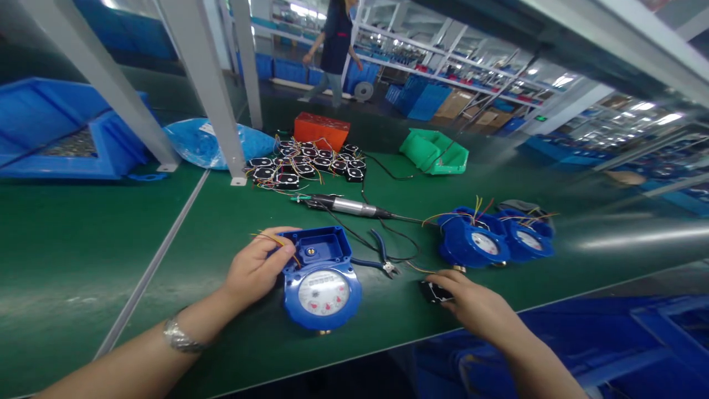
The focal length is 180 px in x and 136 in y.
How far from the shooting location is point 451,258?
1.124 ft

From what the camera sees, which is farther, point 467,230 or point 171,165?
point 171,165

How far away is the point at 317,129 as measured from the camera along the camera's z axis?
0.53 meters

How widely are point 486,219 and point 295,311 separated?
43.3 cm

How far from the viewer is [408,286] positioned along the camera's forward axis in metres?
0.31

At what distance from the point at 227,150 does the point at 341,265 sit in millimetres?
347

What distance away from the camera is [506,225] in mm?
368

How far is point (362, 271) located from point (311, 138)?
1.704 ft

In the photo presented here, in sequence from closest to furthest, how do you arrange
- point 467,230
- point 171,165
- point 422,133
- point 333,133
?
point 467,230
point 171,165
point 333,133
point 422,133

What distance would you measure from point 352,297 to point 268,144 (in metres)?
0.50

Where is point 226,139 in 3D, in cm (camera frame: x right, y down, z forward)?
(-21.4, -14.3, 31.4)

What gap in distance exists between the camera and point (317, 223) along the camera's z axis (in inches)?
14.81

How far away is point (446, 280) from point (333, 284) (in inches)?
7.24

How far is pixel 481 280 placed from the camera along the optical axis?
36.2 cm

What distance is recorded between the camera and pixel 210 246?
12.08 inches

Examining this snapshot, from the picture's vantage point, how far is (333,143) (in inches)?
22.40

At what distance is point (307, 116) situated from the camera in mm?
546

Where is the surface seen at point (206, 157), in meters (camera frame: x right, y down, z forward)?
(-0.311, -0.127, 0.391)

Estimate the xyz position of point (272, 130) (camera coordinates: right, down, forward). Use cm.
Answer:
(-194.0, -240.4, 460.1)

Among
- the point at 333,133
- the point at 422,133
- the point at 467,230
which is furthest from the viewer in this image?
the point at 422,133

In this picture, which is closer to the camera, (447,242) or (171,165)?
(447,242)

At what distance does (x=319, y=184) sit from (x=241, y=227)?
0.22 m
